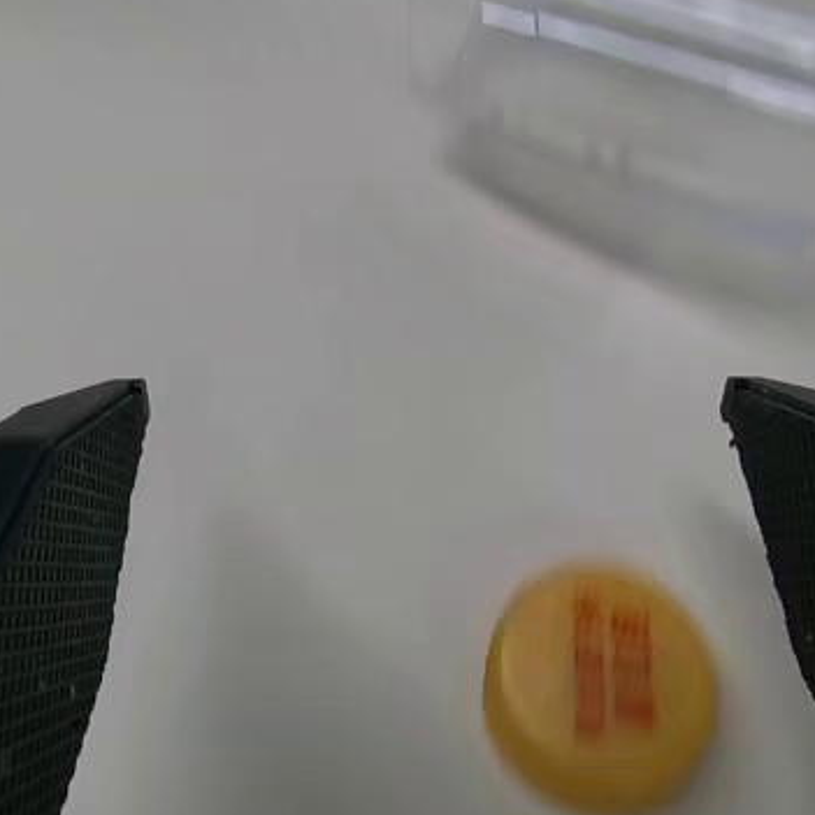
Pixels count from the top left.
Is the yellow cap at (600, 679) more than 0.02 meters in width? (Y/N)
Y
